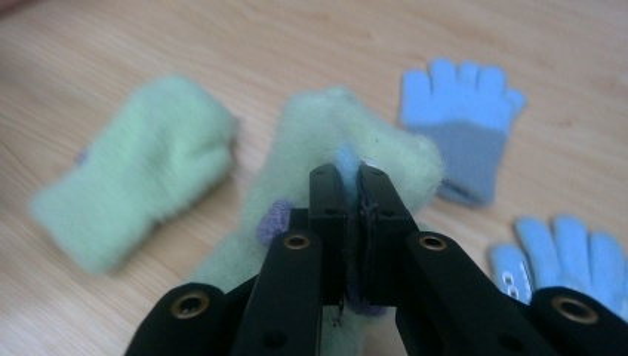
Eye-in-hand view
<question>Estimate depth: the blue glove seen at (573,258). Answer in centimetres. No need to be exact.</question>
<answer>~18 cm</answer>
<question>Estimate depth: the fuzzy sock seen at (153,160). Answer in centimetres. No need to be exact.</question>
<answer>~17 cm</answer>
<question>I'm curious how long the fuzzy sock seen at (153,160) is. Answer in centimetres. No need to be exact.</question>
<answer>~11 cm</answer>
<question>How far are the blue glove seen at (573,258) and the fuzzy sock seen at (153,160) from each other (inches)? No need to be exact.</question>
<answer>~9 in</answer>
